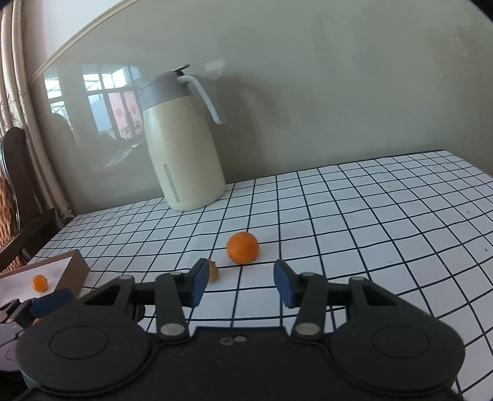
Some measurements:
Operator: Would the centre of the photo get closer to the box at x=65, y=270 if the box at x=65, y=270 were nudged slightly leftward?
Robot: No
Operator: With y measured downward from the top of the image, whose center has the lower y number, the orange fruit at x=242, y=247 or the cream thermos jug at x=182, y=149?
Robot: The cream thermos jug
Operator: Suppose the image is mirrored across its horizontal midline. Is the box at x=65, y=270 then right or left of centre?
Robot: Left
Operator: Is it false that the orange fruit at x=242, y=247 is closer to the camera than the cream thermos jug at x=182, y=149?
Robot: No
